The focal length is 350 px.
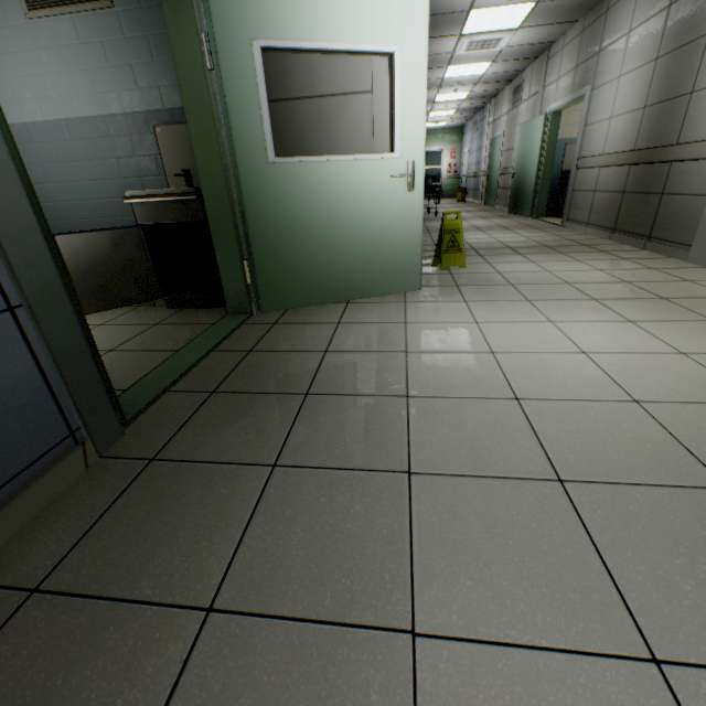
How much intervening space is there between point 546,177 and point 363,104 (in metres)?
6.63

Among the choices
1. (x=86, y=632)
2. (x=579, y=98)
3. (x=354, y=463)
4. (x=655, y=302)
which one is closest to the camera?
(x=86, y=632)

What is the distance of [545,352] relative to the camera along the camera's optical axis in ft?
6.70

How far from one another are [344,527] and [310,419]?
1.91 feet

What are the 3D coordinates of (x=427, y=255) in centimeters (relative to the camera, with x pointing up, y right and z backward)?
(135, 103, -489)

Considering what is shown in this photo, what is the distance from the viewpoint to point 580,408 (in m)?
1.54

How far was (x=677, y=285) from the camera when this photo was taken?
3.06 m

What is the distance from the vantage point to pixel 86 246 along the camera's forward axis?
2.72 m

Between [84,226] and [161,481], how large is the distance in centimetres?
353

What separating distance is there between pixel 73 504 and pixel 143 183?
3.16 m

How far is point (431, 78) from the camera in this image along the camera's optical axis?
9.08 meters

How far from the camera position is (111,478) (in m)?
1.31

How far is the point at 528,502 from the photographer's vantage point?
1113 millimetres

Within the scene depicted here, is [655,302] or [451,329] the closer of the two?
[451,329]

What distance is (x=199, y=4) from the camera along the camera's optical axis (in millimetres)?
2121

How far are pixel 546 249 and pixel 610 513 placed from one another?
4.57m

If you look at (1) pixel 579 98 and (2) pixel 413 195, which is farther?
(1) pixel 579 98

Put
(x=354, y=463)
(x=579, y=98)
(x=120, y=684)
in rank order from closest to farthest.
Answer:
1. (x=120, y=684)
2. (x=354, y=463)
3. (x=579, y=98)

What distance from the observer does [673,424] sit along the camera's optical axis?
55.7 inches

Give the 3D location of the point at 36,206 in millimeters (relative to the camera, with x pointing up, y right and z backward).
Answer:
(494, -1068, -1193)

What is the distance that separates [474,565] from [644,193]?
5.49 metres

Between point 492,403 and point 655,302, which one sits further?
point 655,302

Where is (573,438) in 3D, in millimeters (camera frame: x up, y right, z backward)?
(-332, 854, -1370)
